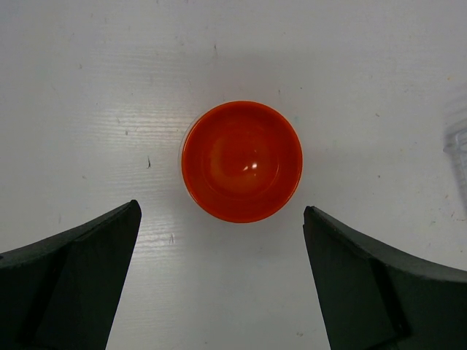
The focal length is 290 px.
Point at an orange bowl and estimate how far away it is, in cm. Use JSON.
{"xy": [242, 160], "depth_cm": 29.4}
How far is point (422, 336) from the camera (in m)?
0.060
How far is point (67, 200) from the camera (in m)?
0.301
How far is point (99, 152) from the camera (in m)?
0.301
